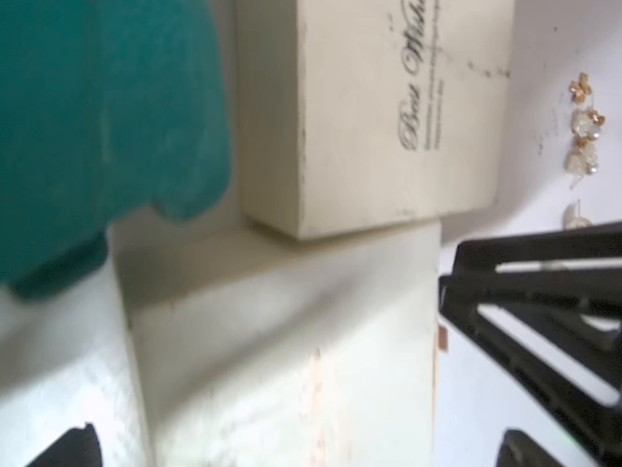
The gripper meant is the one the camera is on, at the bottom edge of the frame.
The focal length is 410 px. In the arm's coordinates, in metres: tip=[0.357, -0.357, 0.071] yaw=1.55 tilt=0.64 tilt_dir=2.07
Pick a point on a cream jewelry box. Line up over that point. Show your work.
Cream jewelry box: pixel (284, 393)
Going straight down, the gripper lands at: (271, 420)
Error right in the picture ≈ 0.004 m
Error up in the picture ≈ 0.006 m
Picture right, in the arm's axes = (cos(yaw), sin(yaw)) = (cos(1.55), sin(1.55)) = (0.021, 1.000)
Picture up, in the arm's axes = (-sin(yaw), cos(yaw)) = (-1.000, 0.021)
Move = error right × picture right + error up × picture up = 0.004 × (0.021, 1.000) + 0.006 × (-1.000, 0.021) = (-0.006, 0.004) m
Target = tip + move = (0.357, -0.357) + (-0.006, 0.004) = (0.351, -0.353) m
Length of the move = √((-0.006)² + 0.004²) = 0.007 m
Already lined up (within 0.02 m)? 0.007 < 0.02, so yes
